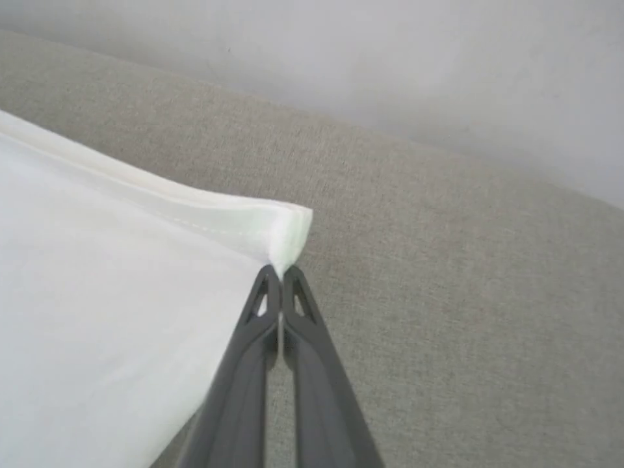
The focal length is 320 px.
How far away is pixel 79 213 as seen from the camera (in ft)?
0.61

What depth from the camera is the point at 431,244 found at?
0.23 m

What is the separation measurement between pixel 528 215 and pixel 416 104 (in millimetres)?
166

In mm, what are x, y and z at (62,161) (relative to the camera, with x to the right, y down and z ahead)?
(-163, -47, 192)

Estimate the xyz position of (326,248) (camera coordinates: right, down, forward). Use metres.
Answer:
(0.009, 0.010, 0.209)

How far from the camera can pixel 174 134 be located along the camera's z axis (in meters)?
0.22

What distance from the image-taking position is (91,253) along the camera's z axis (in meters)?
0.18

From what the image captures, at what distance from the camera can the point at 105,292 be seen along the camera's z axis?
0.575 feet

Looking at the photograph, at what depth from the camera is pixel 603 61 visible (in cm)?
27.9

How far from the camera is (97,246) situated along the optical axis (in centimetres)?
18.3

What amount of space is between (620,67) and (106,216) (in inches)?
16.62

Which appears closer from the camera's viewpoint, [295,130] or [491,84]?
[295,130]

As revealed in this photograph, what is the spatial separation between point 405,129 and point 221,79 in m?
0.22

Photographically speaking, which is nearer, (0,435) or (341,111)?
(0,435)

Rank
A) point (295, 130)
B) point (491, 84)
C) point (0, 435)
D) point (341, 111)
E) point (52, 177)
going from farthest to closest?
point (341, 111) > point (491, 84) > point (295, 130) > point (52, 177) > point (0, 435)

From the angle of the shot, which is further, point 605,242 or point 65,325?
point 605,242

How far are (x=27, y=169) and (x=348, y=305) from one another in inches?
8.93

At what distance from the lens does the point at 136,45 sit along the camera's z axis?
33.0cm

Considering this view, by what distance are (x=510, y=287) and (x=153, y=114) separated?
28.3cm

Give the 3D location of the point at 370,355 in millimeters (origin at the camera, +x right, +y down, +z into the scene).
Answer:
(33, 70, 189)

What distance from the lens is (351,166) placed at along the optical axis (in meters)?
0.24

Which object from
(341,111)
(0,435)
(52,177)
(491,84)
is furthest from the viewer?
(341,111)

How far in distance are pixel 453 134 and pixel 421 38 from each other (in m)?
0.13
